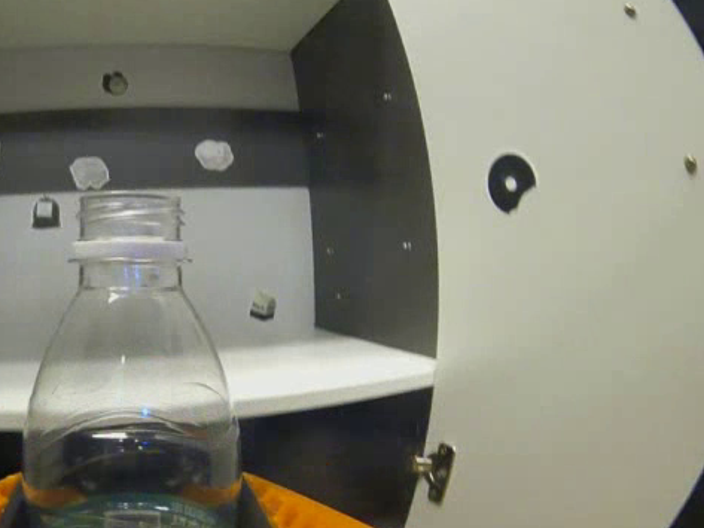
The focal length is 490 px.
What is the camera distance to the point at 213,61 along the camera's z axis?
58.3 cm

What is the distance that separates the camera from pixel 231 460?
115mm

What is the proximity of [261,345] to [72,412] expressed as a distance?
0.414 meters

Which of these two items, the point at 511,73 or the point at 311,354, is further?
the point at 311,354

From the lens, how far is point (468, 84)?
0.344m

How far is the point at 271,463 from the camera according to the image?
537mm

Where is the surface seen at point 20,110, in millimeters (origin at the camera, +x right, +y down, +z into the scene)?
(-378, -222, 442)

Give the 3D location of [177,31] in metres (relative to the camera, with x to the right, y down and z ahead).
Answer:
(-0.192, -0.345, 0.523)

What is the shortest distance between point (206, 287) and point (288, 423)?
0.220m

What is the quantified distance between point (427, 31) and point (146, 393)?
39.7cm

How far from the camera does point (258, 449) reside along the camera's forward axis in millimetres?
536

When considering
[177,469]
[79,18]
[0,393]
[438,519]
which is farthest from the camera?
[79,18]

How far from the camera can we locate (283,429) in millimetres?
556

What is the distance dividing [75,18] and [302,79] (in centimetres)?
31.8

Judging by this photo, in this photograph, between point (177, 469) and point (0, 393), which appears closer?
point (177, 469)

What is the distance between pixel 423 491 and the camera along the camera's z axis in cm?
38.3

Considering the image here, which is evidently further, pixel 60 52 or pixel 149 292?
pixel 60 52

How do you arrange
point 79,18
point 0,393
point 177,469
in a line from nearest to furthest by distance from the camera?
1. point 177,469
2. point 0,393
3. point 79,18

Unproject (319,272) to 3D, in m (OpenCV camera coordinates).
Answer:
(-0.044, 0.013, 0.636)

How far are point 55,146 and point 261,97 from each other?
29.1 centimetres

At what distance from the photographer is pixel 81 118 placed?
48.5 cm

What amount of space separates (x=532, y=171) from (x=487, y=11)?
136 mm

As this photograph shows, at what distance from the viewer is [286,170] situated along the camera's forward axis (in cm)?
63.3
